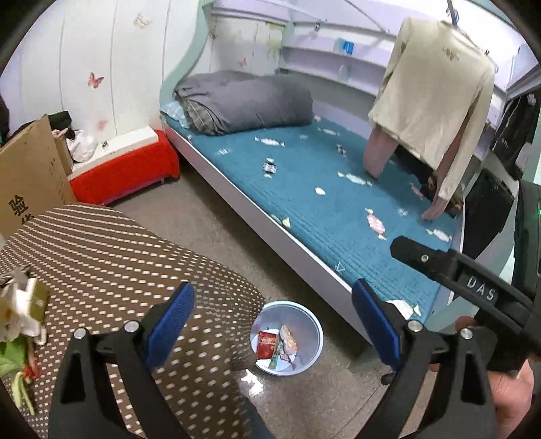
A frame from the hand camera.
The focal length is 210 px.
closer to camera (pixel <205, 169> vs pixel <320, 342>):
pixel <320, 342>
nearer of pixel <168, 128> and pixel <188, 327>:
pixel <188, 327>
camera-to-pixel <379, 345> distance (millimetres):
71
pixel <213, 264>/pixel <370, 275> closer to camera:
pixel <213, 264>
